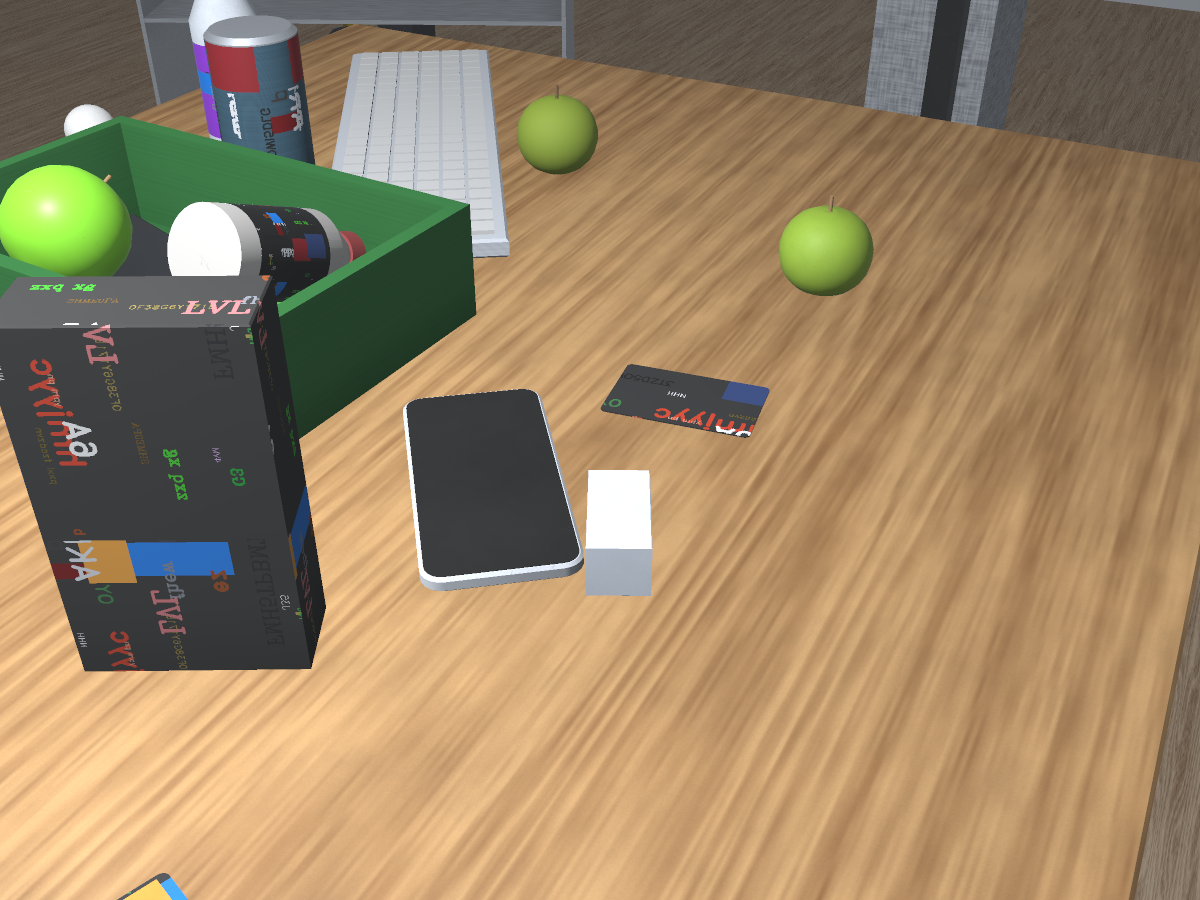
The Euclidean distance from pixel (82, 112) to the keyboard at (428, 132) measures 27 cm.
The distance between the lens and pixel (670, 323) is 79 cm.
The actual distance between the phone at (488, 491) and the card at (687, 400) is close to 14 cm.
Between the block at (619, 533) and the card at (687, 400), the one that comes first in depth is the block.
